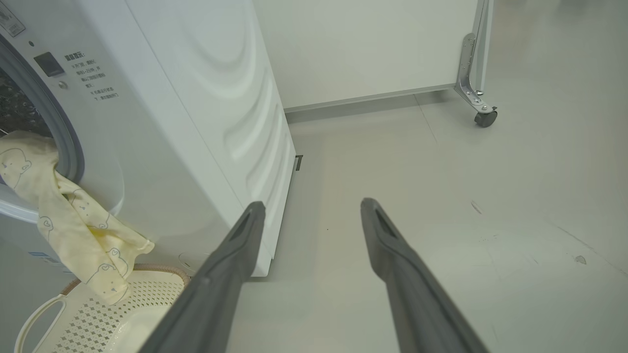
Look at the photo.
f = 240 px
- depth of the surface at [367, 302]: 440 millimeters
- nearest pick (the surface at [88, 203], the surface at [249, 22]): the surface at [88, 203]
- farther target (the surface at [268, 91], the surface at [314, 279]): the surface at [268, 91]
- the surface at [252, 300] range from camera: 482 millimeters
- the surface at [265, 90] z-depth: 570 millimeters
